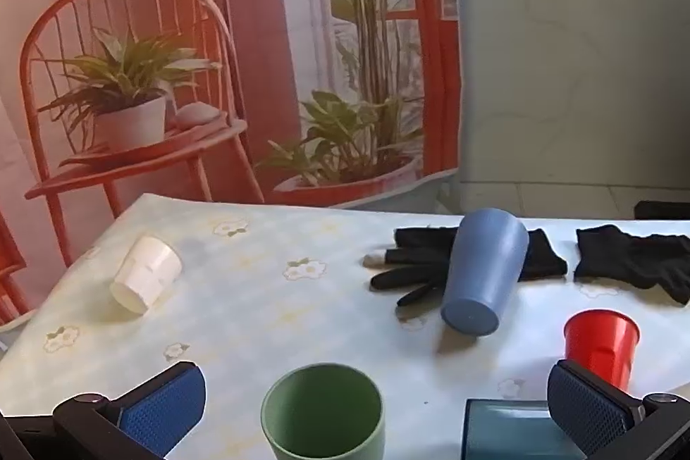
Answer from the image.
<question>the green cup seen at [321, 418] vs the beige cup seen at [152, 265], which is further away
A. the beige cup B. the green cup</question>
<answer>A.</answer>
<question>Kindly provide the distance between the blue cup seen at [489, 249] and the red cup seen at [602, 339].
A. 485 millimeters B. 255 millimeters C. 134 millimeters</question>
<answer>C.</answer>
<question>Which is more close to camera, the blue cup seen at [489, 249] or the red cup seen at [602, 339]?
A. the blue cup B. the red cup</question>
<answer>B.</answer>
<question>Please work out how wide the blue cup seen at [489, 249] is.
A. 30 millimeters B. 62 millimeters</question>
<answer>B.</answer>
